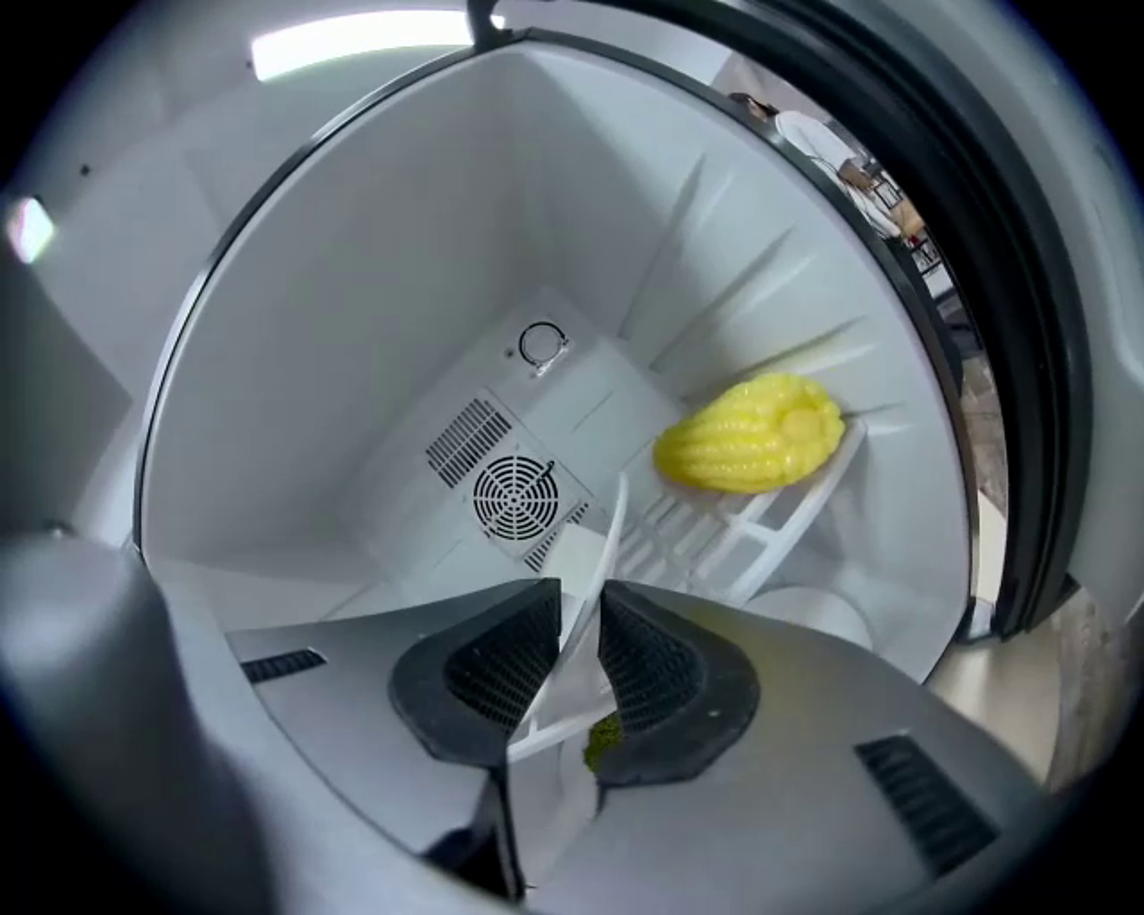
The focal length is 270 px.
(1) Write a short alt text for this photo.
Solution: A gripper reaches into a small white fridge with a shiny yellow item on a white rack.
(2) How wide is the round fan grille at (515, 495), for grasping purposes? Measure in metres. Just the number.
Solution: 0.083
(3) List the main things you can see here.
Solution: Open fridge, yellow corn-like object, white rack, vents, gripper jaws, person in background
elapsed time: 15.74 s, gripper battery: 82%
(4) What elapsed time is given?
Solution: 15.74 s
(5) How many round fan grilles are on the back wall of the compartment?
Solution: One
